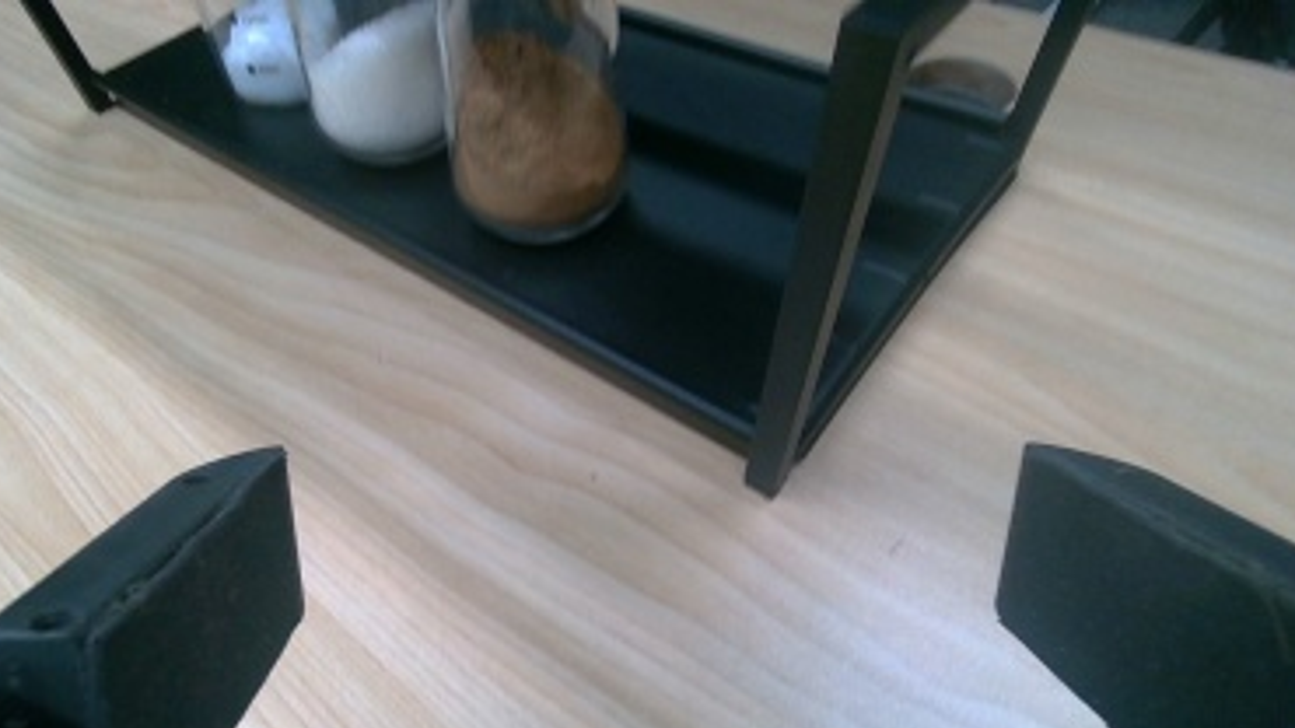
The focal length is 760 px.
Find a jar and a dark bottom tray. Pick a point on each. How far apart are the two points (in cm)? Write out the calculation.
Jar: pixel (533, 120), depth: about 24.6 cm
Dark bottom tray: pixel (649, 295), depth: about 26.0 cm
Offset in the image plane: about 6.7 cm
Depth offset = 26.0 - 24.6 = 1.4 cm
Total distance = sqrt(offset in the image plane^2 + depth offset^2) = sqrt(6.7^2 + 1.4^2) = 6.8 cm
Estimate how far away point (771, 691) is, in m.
0.183
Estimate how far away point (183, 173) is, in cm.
34.5
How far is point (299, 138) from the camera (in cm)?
33.3
